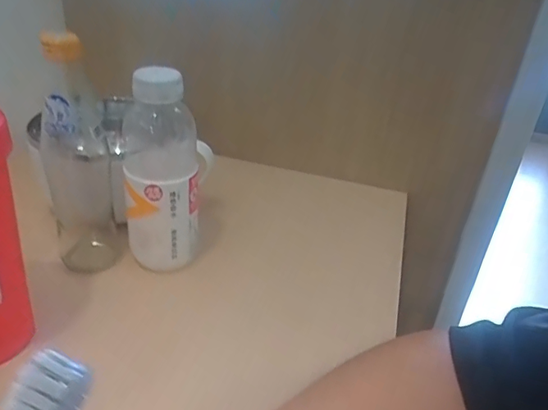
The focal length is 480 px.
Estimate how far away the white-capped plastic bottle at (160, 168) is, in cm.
43.8
